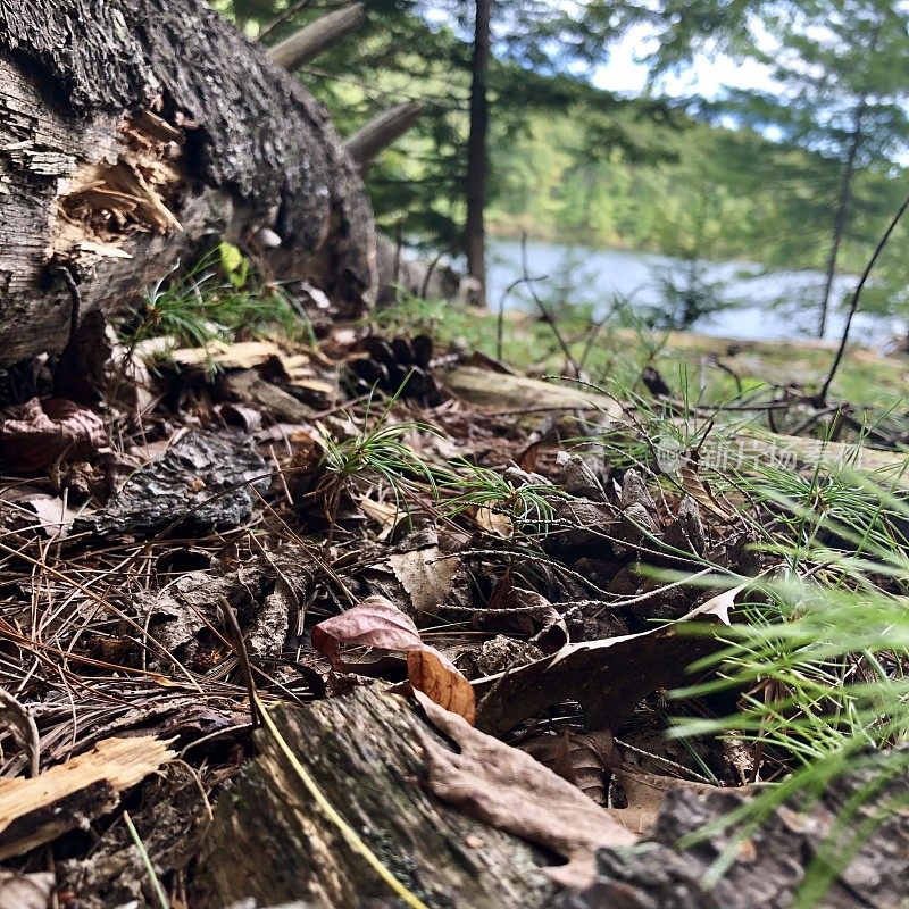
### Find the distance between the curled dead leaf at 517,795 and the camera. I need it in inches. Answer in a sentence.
The camera is 11.0 inches from the curled dead leaf at 517,795.

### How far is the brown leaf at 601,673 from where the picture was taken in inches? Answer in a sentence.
The depth is 12.3 inches.

